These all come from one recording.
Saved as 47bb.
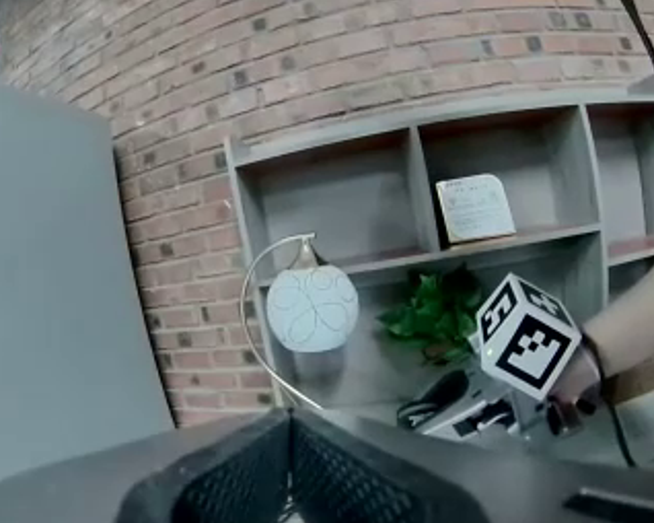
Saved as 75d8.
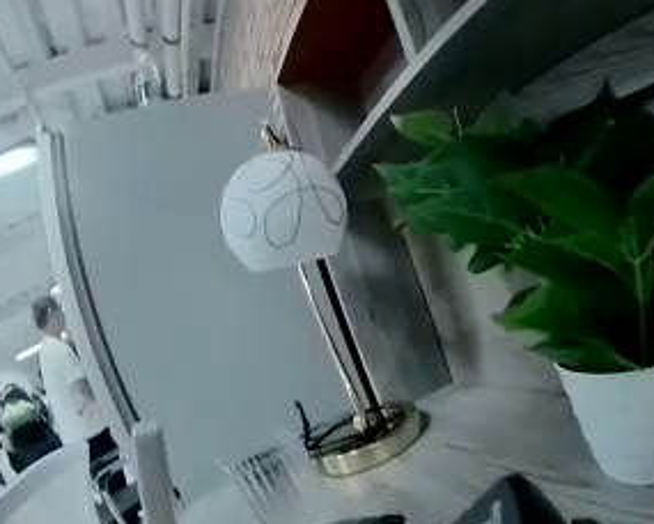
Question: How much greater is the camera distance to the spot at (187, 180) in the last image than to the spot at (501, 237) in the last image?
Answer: about 24.1 inches

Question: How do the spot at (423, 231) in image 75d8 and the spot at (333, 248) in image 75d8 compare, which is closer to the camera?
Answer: the spot at (423, 231) in image 75d8

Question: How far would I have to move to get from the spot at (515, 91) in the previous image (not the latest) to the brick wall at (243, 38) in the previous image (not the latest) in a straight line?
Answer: about 24.4 inches

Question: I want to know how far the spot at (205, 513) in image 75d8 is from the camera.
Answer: about 16.6 inches

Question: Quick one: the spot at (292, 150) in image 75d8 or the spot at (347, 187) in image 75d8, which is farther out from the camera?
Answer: the spot at (347, 187) in image 75d8

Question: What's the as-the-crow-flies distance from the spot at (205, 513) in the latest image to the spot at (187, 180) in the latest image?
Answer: about 26.8 inches

